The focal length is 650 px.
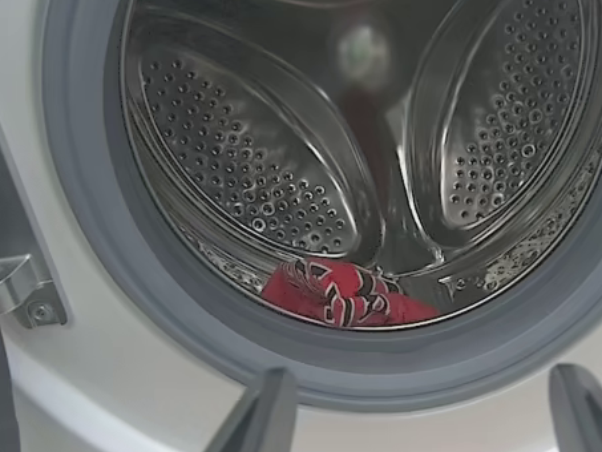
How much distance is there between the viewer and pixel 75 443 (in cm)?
38.3

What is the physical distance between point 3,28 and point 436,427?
0.302 meters

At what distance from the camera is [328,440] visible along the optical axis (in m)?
0.394

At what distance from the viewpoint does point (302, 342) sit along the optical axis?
38.1cm

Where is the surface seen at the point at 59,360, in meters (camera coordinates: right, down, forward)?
(-0.130, 0.074, 0.371)

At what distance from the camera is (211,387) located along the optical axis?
384mm

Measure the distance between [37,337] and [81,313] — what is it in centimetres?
2.6

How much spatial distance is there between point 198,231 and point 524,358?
19.9cm

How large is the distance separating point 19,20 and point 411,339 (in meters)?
0.249

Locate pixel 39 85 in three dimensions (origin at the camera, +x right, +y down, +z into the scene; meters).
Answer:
(-0.113, -0.061, 0.318)

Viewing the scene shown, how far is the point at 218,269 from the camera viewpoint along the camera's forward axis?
0.366 meters

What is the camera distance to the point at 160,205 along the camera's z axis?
0.360m

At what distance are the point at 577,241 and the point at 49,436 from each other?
0.317 m

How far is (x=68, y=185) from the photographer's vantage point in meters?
0.335

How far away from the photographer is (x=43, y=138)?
0.330 m

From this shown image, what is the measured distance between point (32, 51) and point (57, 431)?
8.04 inches

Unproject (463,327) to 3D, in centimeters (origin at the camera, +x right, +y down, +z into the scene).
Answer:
(9.6, 6.0, 37.4)

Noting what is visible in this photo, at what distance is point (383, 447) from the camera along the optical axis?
39.3 cm
